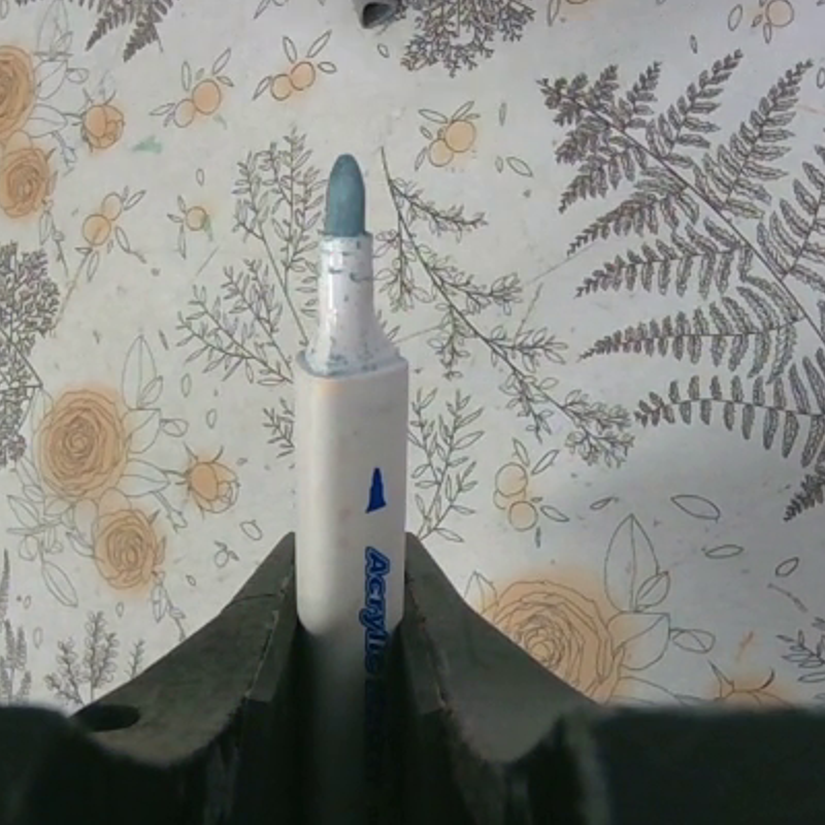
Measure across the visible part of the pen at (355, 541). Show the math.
Physical size: about 1.1 cm
Edge pixels: (298, 541), (403, 541)
Size in the image = 403 - 298 = 105 px
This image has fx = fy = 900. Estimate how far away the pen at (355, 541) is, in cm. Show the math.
Distance = focal length * physical size / size in the image = 900 * 1.1 / 105 = 9.4 cm
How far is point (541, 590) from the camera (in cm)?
24.7
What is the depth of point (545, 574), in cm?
24.7
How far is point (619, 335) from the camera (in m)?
0.245
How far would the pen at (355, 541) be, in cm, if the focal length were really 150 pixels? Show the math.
Distance = focal length * physical size / size in the image = 150 * 1.1 / 105 = 1.6 cm
